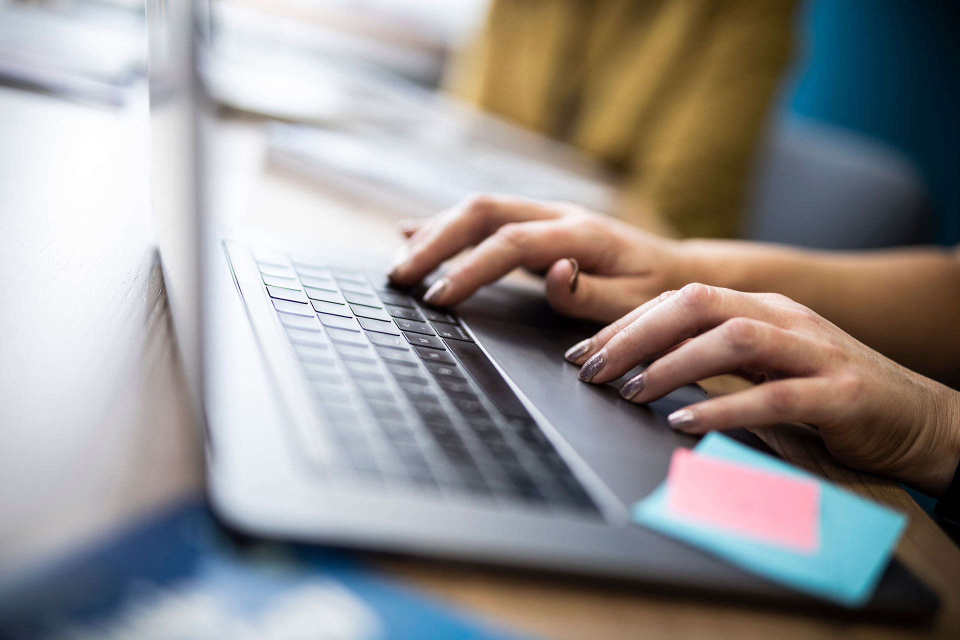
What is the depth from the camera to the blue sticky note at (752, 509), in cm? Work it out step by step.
Opposite edges: (668, 473), (885, 570)
True span across the line of sight ≈ 10.4 cm
Span in pixels = √((885 - 668)² + (570 - 473)²) = 238 px
Focal length ≈ 670 px
Depth = focal length × true span / span in pixels = 670 × 10.4 / 238 = 29.3 cm
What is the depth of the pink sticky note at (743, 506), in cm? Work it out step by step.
Opposite edges: (665, 480), (818, 518)
True span across the line of sight ≈ 7.4 cm
Span in pixels = √((818 - 665)² + (518 - 480)²) = 158 px
Depth = focal length × true span / span in pixels = 670 × 7.4 / 158 = 31.4 cm
